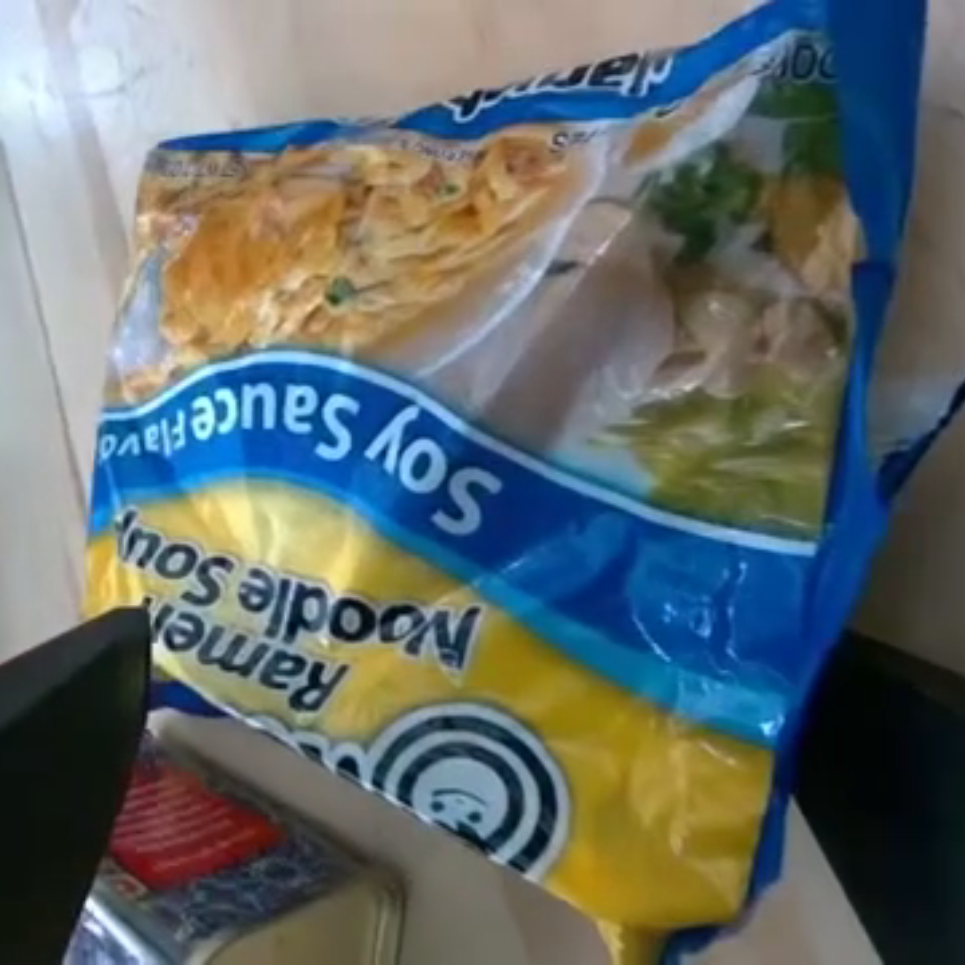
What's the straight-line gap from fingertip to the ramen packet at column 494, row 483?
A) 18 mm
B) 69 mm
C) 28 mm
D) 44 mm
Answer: C
